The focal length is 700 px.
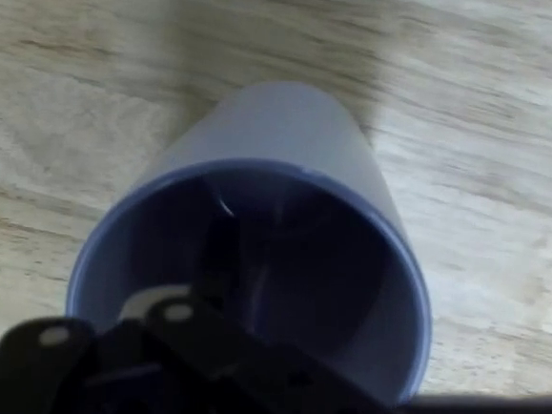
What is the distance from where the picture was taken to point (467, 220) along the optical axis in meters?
0.284

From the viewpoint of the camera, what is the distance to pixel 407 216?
0.936ft

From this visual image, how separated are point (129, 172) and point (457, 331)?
155 mm

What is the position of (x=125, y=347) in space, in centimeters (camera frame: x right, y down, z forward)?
(-2.5, 2.3, 11.8)

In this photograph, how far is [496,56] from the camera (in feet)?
0.850

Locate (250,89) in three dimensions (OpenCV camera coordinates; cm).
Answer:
(-0.9, -4.4, 25.8)

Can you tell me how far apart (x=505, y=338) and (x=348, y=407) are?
0.236m

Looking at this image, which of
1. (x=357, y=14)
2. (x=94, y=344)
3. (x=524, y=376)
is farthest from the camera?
(x=524, y=376)

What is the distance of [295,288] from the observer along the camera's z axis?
249mm

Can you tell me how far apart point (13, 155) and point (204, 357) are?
21.0 cm

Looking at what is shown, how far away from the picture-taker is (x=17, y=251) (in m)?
0.303

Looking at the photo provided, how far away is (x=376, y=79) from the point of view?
0.266 metres

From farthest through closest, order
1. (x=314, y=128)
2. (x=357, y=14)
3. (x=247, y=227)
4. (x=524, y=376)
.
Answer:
(x=524, y=376) > (x=247, y=227) > (x=357, y=14) > (x=314, y=128)

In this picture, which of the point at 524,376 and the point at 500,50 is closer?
the point at 500,50

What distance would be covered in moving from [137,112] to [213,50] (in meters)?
0.039

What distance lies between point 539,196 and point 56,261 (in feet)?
0.664

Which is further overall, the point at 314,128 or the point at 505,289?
the point at 505,289

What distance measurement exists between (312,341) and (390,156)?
0.091 m

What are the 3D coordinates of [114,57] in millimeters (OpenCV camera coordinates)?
(-62, -58, 269)

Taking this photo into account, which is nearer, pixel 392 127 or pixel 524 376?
pixel 392 127

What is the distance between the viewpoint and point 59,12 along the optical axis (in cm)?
26.4

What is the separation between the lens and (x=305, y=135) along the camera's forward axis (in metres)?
0.182

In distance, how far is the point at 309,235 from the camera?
0.906ft
